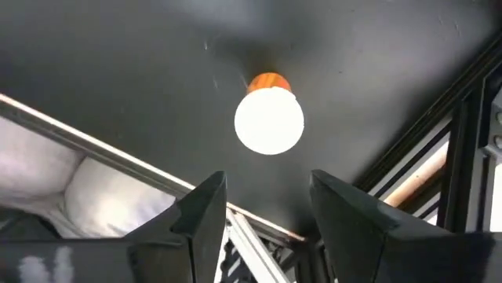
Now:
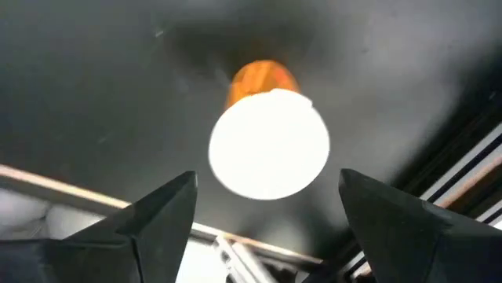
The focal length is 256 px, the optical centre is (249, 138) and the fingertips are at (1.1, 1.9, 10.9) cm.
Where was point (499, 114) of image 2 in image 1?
[432, 124]
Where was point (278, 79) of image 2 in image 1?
[280, 84]
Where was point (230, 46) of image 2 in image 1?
[252, 58]
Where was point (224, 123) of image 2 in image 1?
[243, 107]
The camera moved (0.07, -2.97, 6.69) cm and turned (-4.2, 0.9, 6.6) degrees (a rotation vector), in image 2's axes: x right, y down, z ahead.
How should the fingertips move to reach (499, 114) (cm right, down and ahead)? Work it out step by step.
In image 1: (432, 124)
Lens distortion: small
With the camera's turn undone = (432, 124) rotated by (4.2, -0.9, -6.6) degrees = (424, 85)
Disparity in x = 424 - 499 = -75 px
Pixels from centre = 424 - 249 = 175 px
Depth = (focal length * move right - pixels from centre * move ahead) / disparity = (256 * 0.07 - 175 * 6.69) / (-75) = (17.92 - 1170.75) / (-75) = -1152.83 / (-75) = 15.4 cm
Right of the camera ~ 15.2 cm
Down from the camera ~ -1.5 cm
From the fingertips = (right, down, depth) - fingertips = (15.2, -1.5, 15.4) - (1.1, 1.9, 10.9) = (14.1, -3.4, 4.5) cm
Between the fingers? no
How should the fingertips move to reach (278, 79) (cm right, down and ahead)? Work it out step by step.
In image 1: (280, 84)
Lens distortion: small
With the camera's turn undone = (280, 84) rotated by (4.2, -0.9, -6.6) degrees = (269, 61)
Disparity in y = 61 - 79 = -18 px
Pixels from centre = 61 - 138 = -77 px
Depth = (focal length * move down - pixels from centre * move ahead) / disparity = (256 * (-2.97) - (-77) * 6.69) / (-18) = (-760.32 - (-515.13)) / (-18) = -245.19 / (-18) = 13.6 cm
Right of the camera = (x - centre x) * depth / focal length = (278 - 249) * 13.6 / 256 = 1.5 cm
Down from the camera = (y - centre y) * depth / focal length = (79 - 138) * 13.6 / 256 = -3.1 cm
From the fingertips = (right, down, depth) - fingertips = (1.5, -3.1, 13.6) - (1.1, 1.9, 10.9) = (0.4, -5.0, 2.7) cm
Between the fingers? no
